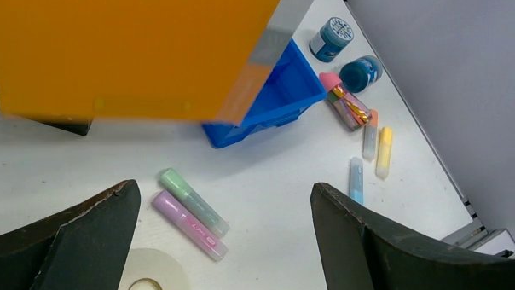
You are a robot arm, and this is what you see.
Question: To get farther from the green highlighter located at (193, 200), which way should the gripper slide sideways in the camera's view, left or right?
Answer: Right.

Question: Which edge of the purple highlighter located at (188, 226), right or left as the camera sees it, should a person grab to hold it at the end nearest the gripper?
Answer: Right.

